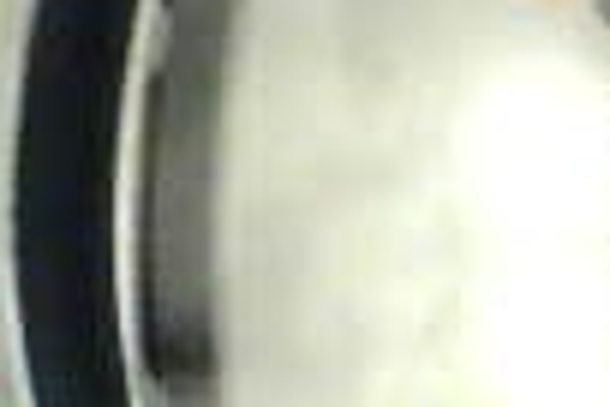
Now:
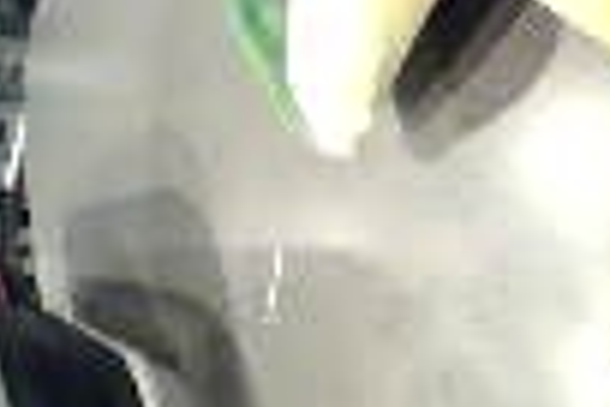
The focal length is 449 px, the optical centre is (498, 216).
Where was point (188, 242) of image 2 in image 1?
out of view
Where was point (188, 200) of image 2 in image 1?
out of view
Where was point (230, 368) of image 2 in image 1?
out of view
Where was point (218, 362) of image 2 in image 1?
out of view
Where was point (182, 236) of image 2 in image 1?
out of view
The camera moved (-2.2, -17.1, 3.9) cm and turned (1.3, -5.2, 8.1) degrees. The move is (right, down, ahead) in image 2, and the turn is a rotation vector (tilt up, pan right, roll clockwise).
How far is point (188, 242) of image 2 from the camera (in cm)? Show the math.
In image 1: out of view, so can't triangulate
Depth ≈ 18.3 cm
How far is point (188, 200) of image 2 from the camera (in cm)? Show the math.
In image 1: out of view, so can't triangulate
Depth ≈ 18.1 cm
